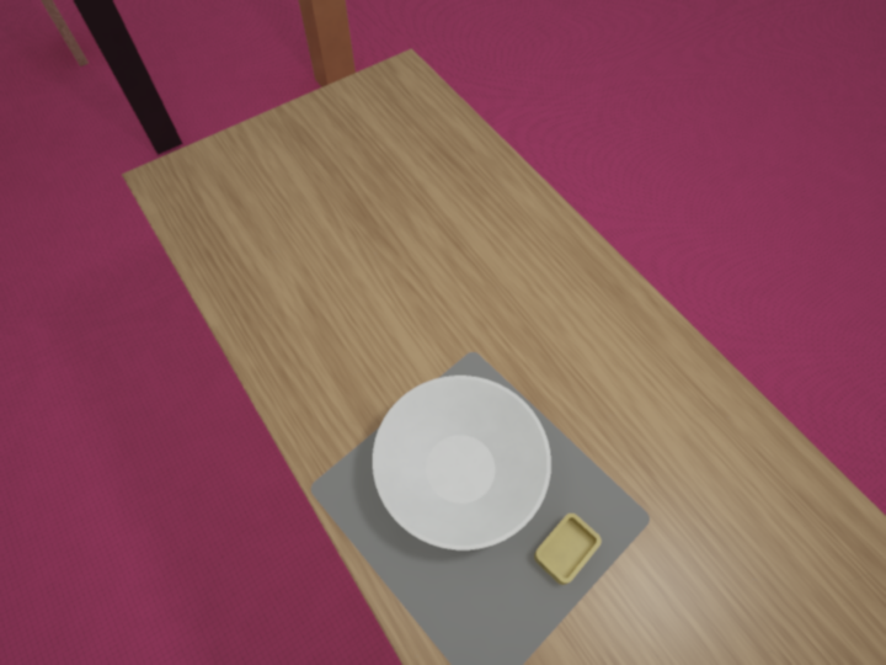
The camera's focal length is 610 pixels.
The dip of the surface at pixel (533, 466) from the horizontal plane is 40°.
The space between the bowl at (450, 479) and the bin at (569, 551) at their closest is 4.7 centimetres.
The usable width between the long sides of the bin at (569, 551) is 4.3 centimetres.
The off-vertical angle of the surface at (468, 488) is 90°.
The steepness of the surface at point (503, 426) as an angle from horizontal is 40°.
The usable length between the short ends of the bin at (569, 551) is 6.6 centimetres.
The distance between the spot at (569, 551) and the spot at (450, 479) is 17.6 centimetres.
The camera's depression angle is 61°.
